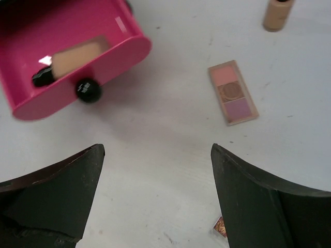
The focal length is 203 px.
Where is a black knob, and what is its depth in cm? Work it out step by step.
Location: (88, 89)
Edge pixels: (79, 81), (97, 100)
Apparent size = √((97 - 79)² + (100 - 81)²) = 26 px
Real size ≈ 2.7 cm
Distance = focal length · real size / apparent size = 203 · 2.7 / 26 = 21.1 cm
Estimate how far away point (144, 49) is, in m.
0.232
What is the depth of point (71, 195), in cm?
10.0
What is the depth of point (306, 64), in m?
0.313
